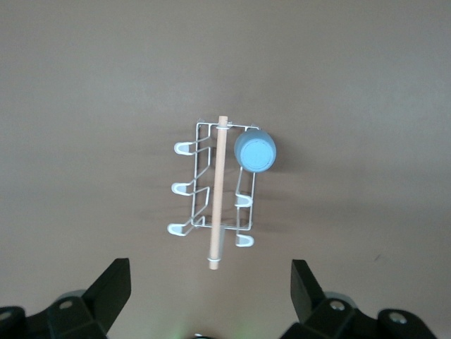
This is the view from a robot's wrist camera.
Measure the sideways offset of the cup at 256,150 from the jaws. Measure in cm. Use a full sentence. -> The side offset from the fingertips to the cup at 256,150 works out to 5 centimetres to the right.
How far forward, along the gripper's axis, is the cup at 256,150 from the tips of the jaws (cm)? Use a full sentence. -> Projected onto the approach axis, the distance from the fingertips to the cup at 256,150 comes to 27 centimetres.
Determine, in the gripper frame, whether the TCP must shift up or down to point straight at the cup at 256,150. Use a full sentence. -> To aim directly at the cup at 256,150, the end effector must shift, in its own frame, up.
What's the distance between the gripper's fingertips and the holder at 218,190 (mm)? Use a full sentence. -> From the end effector fingertips to the holder at 218,190 it is 265 millimetres.
